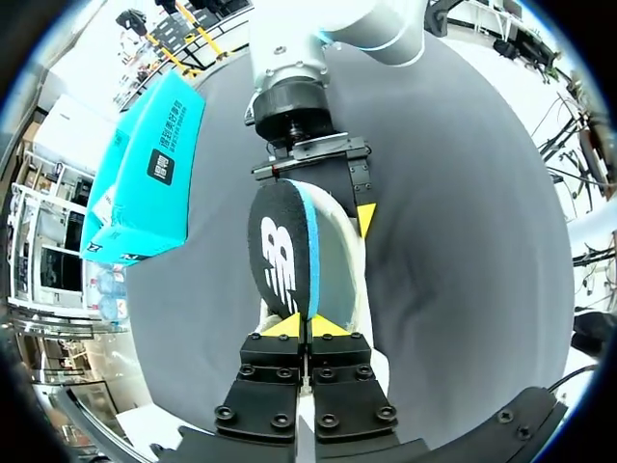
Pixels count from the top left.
<question>Give me the direct distance from point [300, 245] to point [454, 151]. Use cm. Number only.</question>
<answer>26.7</answer>
<question>At what distance from the camera does point [425, 189] appear? Use cm. Number only.</question>
<answer>21.8</answer>
<question>Which is the more distant of point [300, 245] and point [161, 267]?</question>
<answer>point [161, 267]</answer>
<question>Need depth of point [307, 146] from the camera. Use cm. Number only.</question>
<answer>20.0</answer>
<question>Depth to point [454, 151], please. Use cm. Number only.</question>
<answer>21.2</answer>
<question>I want to know how far point [308, 89] is from the camera. Use cm. Number only.</question>
<answer>14.0</answer>
<question>Find the distance between point [161, 267] and point [308, 89]. Use cm. Number only.</question>
<answer>39.6</answer>
<question>What's the distance between point [425, 189] and point [456, 323]? Use cm. Number only.</question>
<answer>16.9</answer>
